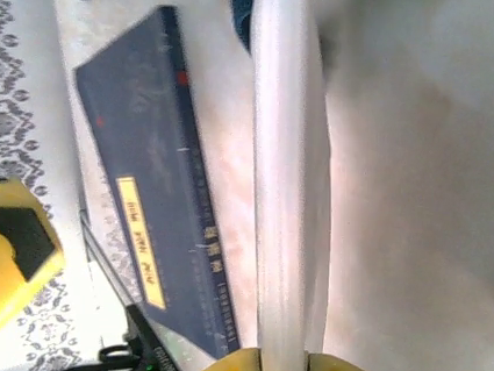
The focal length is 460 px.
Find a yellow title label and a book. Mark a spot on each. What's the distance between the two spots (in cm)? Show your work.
Yellow title label: pixel (128, 190), depth: about 30.3 cm
Book: pixel (134, 85), depth: about 25.4 cm
Gap across the image: about 6.0 cm
Depth gap = 30.3 - 25.4 = 4.9 cm
Distance = sqrt(gap across the image^2 + depth gap^2) = sqrt(6.0^2 + 4.9^2) = 7.7 cm
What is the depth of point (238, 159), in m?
0.20
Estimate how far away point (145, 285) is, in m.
0.33
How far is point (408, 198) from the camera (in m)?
0.12
